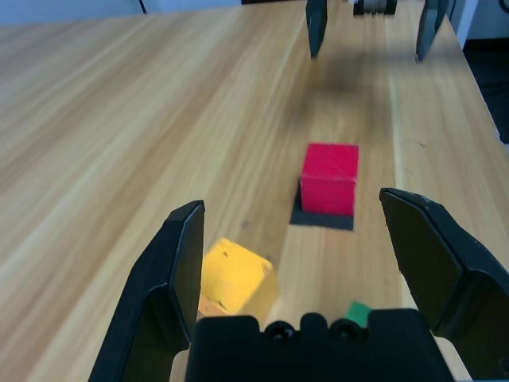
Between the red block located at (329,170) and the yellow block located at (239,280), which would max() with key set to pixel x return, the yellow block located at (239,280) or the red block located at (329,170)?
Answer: the red block
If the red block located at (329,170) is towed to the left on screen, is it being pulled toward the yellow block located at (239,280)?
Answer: yes
